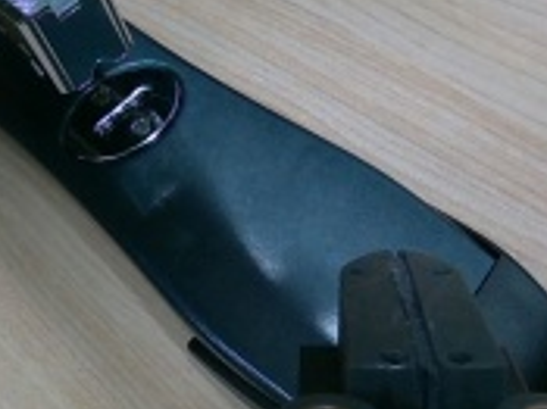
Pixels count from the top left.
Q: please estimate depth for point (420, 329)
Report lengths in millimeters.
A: Estimated at 75 millimeters.
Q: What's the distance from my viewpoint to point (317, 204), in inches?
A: The camera is 5.1 inches from point (317, 204).
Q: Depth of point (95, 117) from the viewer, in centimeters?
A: Depth: 15.1 centimeters.
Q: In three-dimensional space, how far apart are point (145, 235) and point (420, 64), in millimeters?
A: My estimate is 79 millimeters.
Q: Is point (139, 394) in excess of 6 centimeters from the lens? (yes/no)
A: Yes.
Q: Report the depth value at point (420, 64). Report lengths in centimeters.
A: It's 16.6 centimeters away.
